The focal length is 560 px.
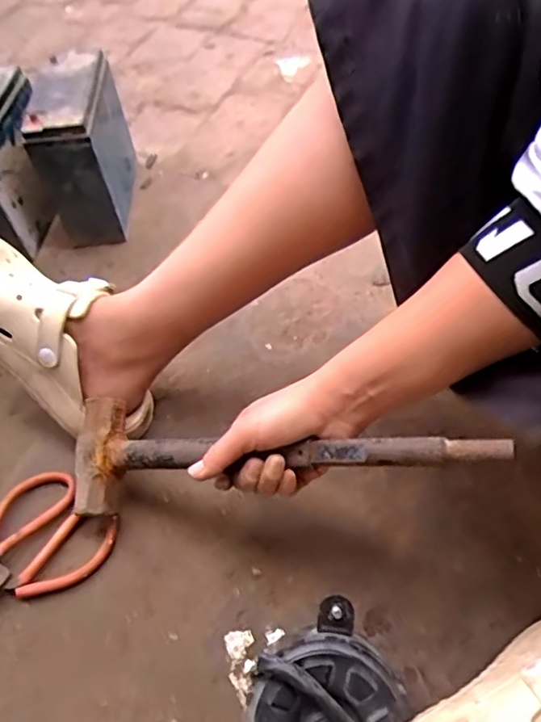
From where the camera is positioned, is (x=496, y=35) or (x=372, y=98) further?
(x=372, y=98)

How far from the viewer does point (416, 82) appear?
1.177ft

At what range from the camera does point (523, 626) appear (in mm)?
445

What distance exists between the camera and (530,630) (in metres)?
0.43

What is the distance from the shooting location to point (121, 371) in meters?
0.53

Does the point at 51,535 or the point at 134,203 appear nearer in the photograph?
the point at 51,535

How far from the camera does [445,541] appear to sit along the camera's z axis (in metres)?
0.49

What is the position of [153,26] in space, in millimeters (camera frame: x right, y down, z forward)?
(-228, -650, 1096)

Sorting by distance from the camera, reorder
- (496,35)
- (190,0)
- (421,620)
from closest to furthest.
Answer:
(496,35) → (421,620) → (190,0)

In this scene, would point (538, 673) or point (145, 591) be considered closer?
point (538, 673)

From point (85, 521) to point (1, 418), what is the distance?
0.611 ft

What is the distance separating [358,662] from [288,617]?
10.8 cm

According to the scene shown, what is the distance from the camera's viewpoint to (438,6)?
0.34 meters

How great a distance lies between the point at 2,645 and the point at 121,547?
12.0cm

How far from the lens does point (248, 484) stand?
1.381 ft

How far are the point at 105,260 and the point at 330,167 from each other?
41.5 cm

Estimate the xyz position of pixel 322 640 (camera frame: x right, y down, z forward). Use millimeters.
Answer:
(35, 186, 376)

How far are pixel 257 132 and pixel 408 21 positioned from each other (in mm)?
552

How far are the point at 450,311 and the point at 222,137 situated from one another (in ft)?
2.02

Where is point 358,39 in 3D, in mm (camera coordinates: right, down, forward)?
(58, -211, 371)

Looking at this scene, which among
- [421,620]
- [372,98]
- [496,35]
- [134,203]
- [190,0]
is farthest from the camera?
[190,0]

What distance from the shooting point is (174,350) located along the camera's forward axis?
52.0 cm

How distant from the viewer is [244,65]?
98.9cm
